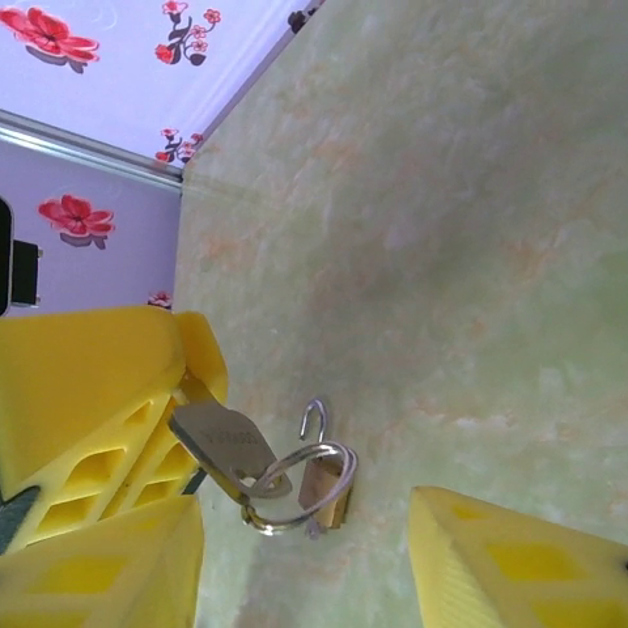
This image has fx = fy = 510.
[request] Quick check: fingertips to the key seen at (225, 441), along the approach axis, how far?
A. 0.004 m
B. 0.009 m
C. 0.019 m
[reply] C
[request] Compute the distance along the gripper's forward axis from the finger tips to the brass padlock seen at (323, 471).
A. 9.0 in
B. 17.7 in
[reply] A
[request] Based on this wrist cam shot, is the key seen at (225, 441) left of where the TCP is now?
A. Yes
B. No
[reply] A
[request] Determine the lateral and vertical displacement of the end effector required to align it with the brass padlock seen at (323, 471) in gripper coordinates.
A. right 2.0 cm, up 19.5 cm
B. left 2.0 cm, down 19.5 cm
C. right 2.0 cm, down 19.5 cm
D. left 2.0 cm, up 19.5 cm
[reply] C
